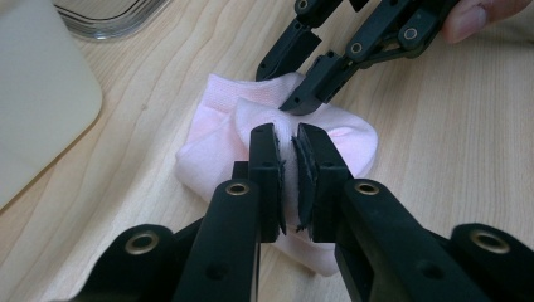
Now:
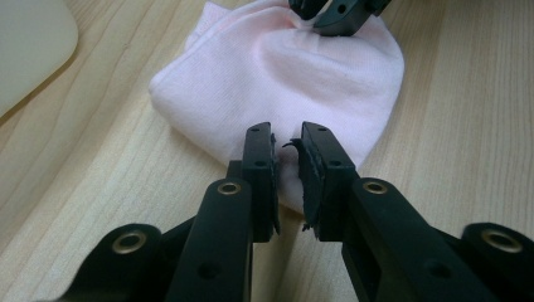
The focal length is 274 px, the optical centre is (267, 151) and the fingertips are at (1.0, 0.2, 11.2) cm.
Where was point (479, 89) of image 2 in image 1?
[452, 150]
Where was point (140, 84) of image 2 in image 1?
[156, 144]
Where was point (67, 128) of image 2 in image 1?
[92, 186]
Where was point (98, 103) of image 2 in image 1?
[120, 162]
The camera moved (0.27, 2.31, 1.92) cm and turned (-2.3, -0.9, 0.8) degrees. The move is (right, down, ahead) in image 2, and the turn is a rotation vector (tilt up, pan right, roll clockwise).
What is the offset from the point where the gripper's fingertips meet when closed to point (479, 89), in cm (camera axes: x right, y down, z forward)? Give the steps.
Same point in image 1: (452, 150)
Lens distortion: small
Corrected for the turn = (452, 150) rotated by (2.3, 0.9, -0.8) degrees = (458, 136)
Disparity in y = 136 − 89 = 47 px
Pixels from centre = 136 − 151 = -15 px
Depth = (focal length × move down − pixels from centre × move ahead) / disparity = (274 × 2.31 − (-15) × 1.92) / 47 = (632.94 − (-28.8)) / 47 = 661.74 / 47 = 14.1 cm
Right of the camera = (x − centre x) × depth / focal length = (479 − 267) × 14.1 / 274 = 10.9 cm
Down from the camera = (y − centre y) × depth / focal length = (89 − 151) × 14.1 / 274 = -3.2 cm
Offset = (right, down, depth) − fingertips = (10.9, -3.2, 14.1) − (1.0, 0.2, 11.2) = (9.9, -3.4, 2.9) cm
Would closing now pinch that exact spot? no
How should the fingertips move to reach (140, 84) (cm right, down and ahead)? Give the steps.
Same point in image 1: (156, 144)
Lens distortion: small
Corrected for the turn = (156, 144) rotated by (2.3, 0.9, -0.8) degrees = (161, 135)
Disparity in y = 135 − 84 = 51 px
Pixels from centre = 135 − 151 = -16 px
Depth = (focal length × move down − pixels from centre × move ahead) / disparity = (274 × 2.31 − (-16) × 1.92) / 51 = (632.94 − (-30.72)) / 51 = 663.66 / 51 = 13.0 cm
Right of the camera = (x − centre x) × depth / focal length = (140 − 267) × 13.0 / 274 = -6.0 cm
Down from the camera = (y − centre y) × depth / focal length = (84 − 151) × 13.0 / 274 = -3.2 cm
Offset = (right, down, depth) − fingertips = (-6.0, -3.2, 13.0) − (1.0, 0.2, 11.2) = (-7.0, -3.4, 1.8) cm
Would closing now pinch that exact spot? no
